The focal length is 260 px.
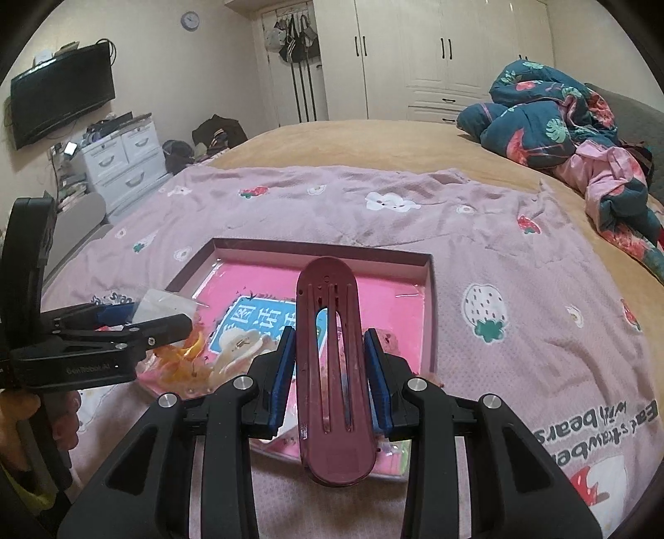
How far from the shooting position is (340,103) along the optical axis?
83.48 inches

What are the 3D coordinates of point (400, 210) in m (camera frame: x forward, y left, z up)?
(0.404, -0.117, 0.103)

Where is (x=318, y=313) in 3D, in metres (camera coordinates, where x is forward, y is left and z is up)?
(0.125, 0.005, -0.020)

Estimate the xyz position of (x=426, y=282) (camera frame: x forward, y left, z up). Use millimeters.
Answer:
(273, -109, -11)

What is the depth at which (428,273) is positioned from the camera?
264 mm

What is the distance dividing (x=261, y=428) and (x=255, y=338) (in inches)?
5.87

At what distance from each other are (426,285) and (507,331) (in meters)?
0.10

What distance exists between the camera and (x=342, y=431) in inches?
3.03

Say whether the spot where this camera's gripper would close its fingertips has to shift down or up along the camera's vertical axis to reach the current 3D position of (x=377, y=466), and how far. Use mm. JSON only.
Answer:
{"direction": "down", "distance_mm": 110}

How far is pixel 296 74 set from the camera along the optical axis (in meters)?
2.43

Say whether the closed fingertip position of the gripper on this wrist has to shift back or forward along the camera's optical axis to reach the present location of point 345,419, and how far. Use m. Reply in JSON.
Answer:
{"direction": "back", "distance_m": 0.048}

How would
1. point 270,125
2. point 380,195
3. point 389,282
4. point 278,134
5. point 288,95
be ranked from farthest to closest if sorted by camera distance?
point 270,125
point 288,95
point 278,134
point 380,195
point 389,282

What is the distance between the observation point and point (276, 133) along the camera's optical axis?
1226mm

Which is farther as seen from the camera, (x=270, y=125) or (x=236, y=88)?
(x=270, y=125)

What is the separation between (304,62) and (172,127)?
180.9 centimetres

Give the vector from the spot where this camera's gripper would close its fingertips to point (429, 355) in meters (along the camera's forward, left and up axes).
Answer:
(0.062, -0.081, -0.033)

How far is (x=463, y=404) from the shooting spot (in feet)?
0.22

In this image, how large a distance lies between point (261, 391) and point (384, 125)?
56.41 inches

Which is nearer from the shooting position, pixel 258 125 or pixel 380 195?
pixel 380 195

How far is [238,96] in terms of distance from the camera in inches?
88.44

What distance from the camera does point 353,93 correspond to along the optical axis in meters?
2.01

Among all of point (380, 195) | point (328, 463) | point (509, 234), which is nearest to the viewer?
point (328, 463)

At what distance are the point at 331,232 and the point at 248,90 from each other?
3084mm

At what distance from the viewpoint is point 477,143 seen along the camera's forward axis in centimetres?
91.2

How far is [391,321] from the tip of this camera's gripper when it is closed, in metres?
0.14

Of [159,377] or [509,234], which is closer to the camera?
[159,377]

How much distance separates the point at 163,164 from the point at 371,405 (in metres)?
1.78
